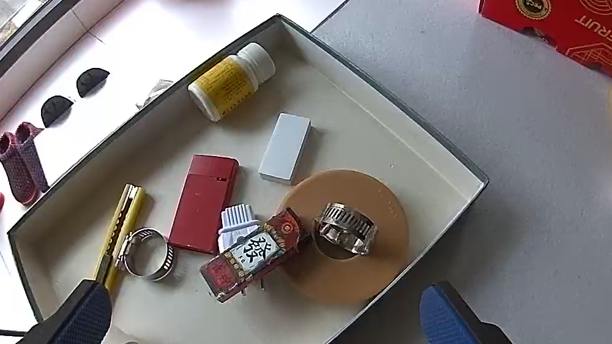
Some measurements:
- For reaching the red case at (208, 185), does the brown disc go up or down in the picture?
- up
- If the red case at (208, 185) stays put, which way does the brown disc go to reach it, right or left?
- left
